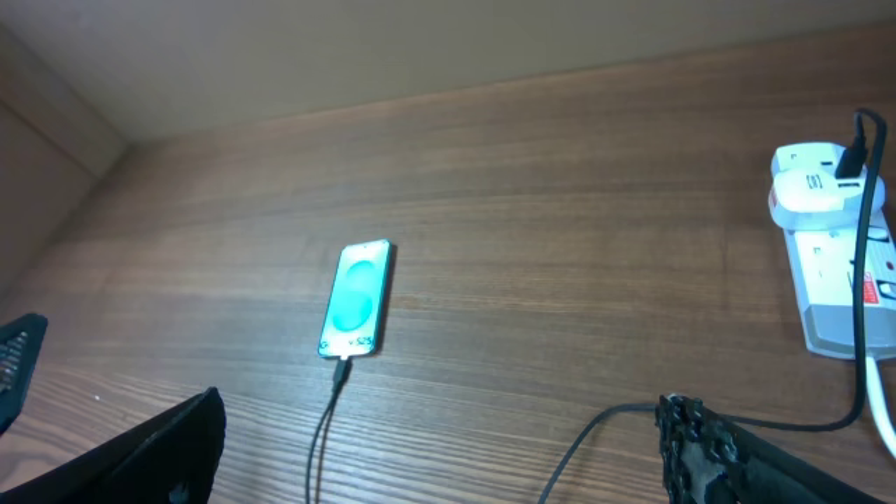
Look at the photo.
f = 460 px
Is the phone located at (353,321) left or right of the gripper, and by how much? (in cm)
Roughly 10.0 cm to the left for the phone located at (353,321).

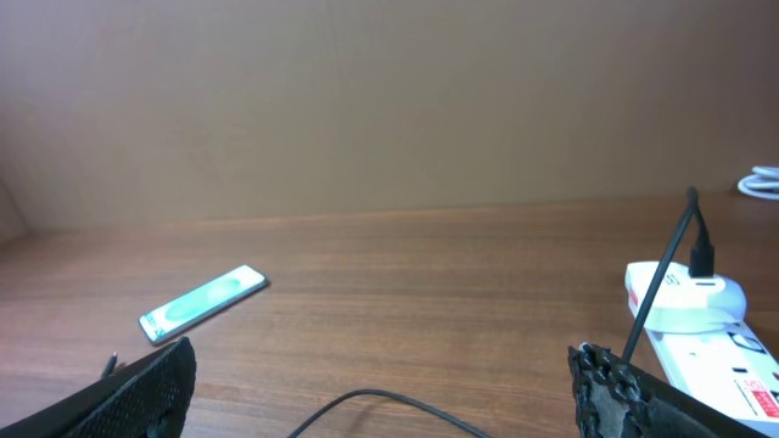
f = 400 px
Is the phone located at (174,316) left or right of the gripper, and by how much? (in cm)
Roughly 24.9 cm to the left for the phone located at (174,316).

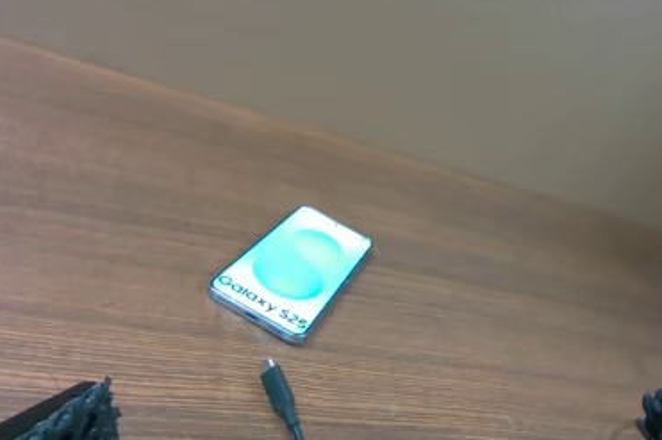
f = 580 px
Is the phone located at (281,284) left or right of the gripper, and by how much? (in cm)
Roughly 7.6 cm to the left for the phone located at (281,284).

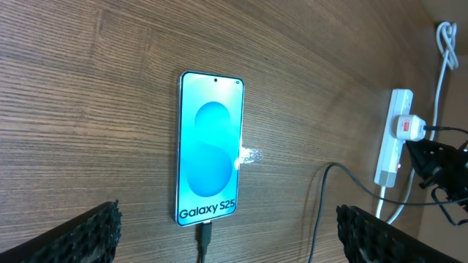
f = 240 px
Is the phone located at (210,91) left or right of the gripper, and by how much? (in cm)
Roughly 2.2 cm to the left for the phone located at (210,91).

